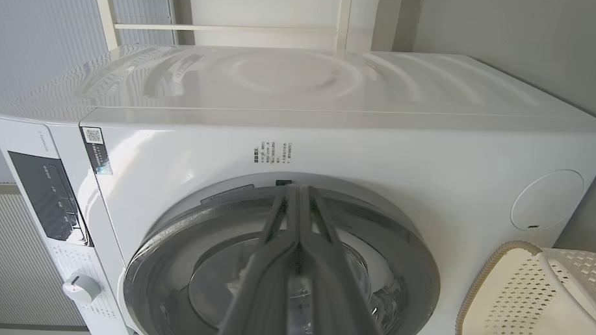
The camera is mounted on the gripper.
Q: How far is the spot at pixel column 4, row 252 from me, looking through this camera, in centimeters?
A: Approx. 168.7 cm
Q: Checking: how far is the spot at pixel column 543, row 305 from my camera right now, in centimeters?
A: Approx. 52.9 cm
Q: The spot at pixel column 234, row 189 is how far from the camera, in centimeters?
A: Approx. 39.4 cm
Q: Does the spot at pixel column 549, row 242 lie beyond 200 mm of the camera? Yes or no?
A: Yes
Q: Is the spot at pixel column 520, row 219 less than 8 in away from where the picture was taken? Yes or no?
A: No
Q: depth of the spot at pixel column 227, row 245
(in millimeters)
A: Approx. 434 mm
